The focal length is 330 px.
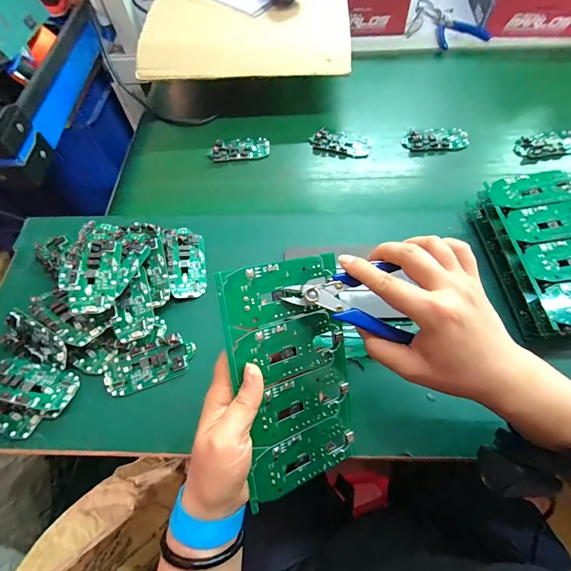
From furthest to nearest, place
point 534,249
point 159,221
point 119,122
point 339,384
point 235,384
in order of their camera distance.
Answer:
point 119,122 → point 159,221 → point 534,249 → point 339,384 → point 235,384

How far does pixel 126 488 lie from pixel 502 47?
929mm

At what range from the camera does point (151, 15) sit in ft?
1.804

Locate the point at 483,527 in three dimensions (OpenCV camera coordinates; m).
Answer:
(0.240, 0.294, 0.401)

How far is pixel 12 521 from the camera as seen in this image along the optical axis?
1.875 feet

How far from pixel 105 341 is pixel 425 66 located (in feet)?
2.338

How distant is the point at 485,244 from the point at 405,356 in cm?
26.0

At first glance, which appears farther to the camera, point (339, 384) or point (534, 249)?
point (534, 249)

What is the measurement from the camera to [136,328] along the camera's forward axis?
0.363 meters

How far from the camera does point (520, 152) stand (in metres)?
0.499

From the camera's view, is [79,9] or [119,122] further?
[119,122]

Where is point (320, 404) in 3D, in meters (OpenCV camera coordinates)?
(0.030, 0.104, 0.288)

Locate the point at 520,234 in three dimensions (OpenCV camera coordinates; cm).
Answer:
(25.9, -5.6, 36.6)

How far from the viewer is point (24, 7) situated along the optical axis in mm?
522

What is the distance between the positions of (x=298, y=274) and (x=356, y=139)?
0.352 m

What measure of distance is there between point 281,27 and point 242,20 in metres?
0.066

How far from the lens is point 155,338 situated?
0.379 metres

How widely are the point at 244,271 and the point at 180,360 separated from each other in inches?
6.93

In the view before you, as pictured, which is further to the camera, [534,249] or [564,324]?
[534,249]

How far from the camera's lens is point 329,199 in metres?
0.498

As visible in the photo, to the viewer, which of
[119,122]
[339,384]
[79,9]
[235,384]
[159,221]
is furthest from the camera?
[119,122]

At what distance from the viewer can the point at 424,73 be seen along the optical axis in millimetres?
630

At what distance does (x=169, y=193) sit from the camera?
503mm
